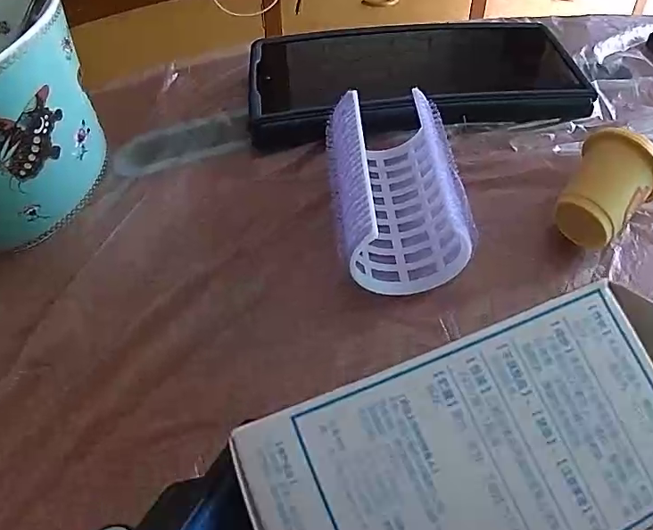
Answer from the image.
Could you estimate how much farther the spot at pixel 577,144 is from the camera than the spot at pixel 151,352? about 4.4 centimetres
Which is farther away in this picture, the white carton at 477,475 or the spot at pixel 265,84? the spot at pixel 265,84
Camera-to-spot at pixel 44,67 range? about 17.4 centimetres
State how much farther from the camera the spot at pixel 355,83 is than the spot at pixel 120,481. about 8.0 centimetres
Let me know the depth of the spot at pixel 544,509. about 7.8 centimetres
